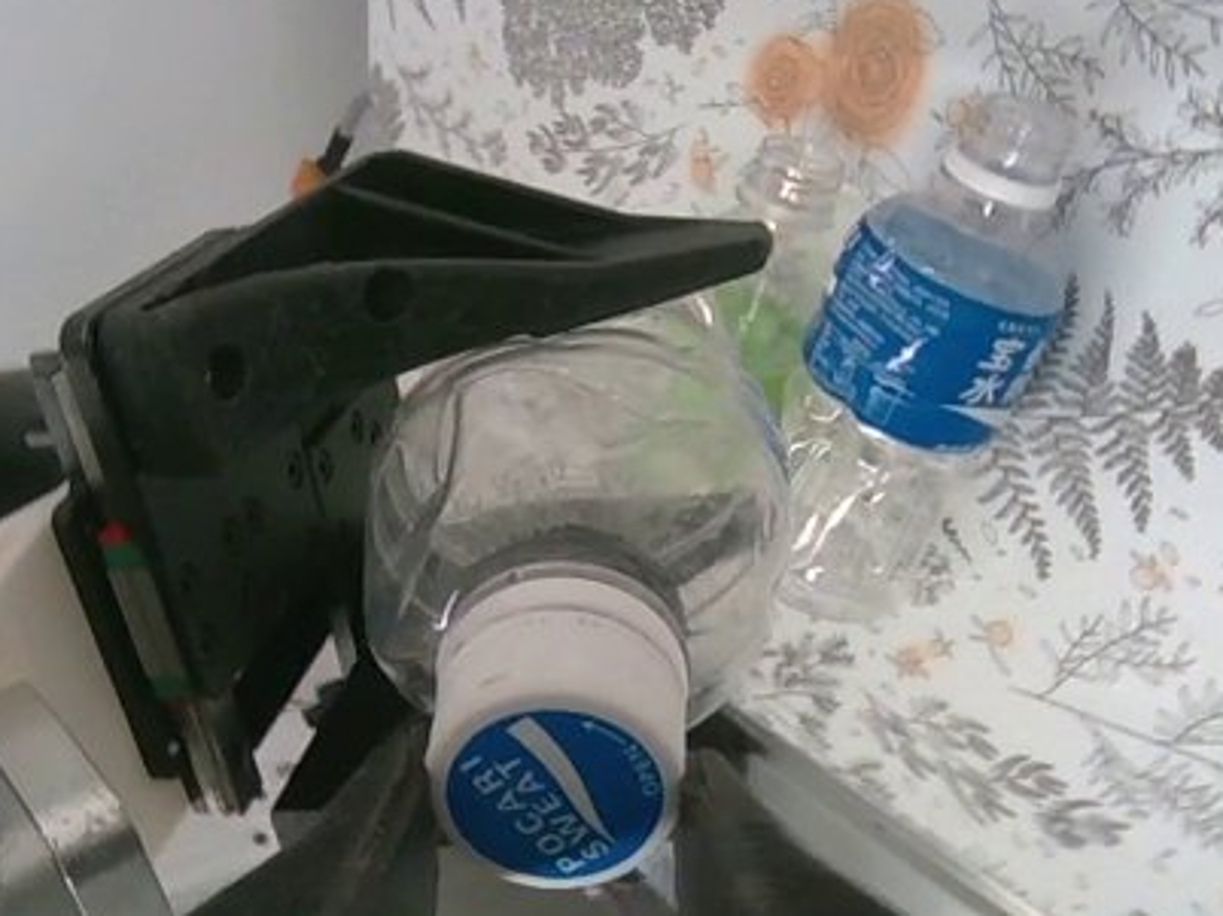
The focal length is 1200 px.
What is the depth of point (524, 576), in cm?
15.3
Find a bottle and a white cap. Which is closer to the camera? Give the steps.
Bottle: at (579, 491), depth ≈ 17.2 cm
White cap: at (564, 674), depth ≈ 13.3 cm
Compare the depths: 13.3 < 17.2
Answer: white cap
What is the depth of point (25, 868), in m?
0.130
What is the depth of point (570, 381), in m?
0.183
